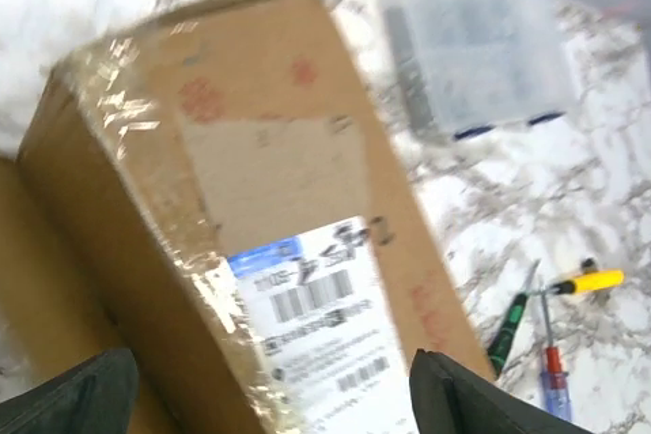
Query: Relative to the photo, should the white label be pushed down or up so it arrives at the box @ [212, 134]?
Result: up
Query: Hey, the gripper's getting a bit close to the box @ [212, 134] — which way should it scoot sideways to back off?
Result: right
Query: Which side should the gripper move toward to decrease its distance from the white label?
Result: right
